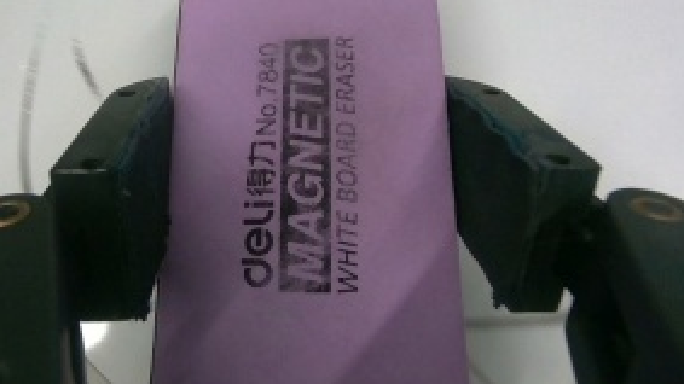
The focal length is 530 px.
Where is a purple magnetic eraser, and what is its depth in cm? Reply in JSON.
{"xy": [310, 346], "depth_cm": 8.6}
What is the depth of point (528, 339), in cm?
10.4
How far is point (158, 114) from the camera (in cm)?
9.4
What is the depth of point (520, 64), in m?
0.122
